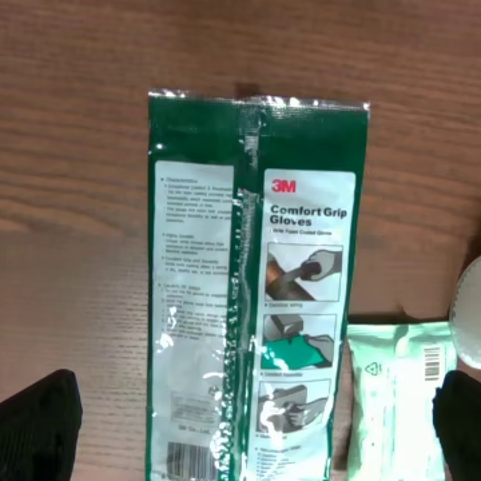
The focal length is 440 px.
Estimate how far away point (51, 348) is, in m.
0.300
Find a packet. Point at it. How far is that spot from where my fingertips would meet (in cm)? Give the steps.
Where the fingertips would meet: pixel (253, 394), depth ≈ 9.5 cm
Packet: pixel (258, 158), depth ≈ 27.6 cm
Ahead = object depth - fingertip depth = 27.6 - 9.5 = 18.1 cm
Right of the fingertips ≈ 0.1 cm
Down from the fingertips ≈ -8.6 cm
Distance = sqrt(ahead^2 + right^2 + down^2) = sqrt(18.1^2 + 0.1^2 + (-8.6)^2) = 20.0 cm
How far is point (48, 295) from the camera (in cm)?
29.2
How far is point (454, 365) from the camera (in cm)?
31.2
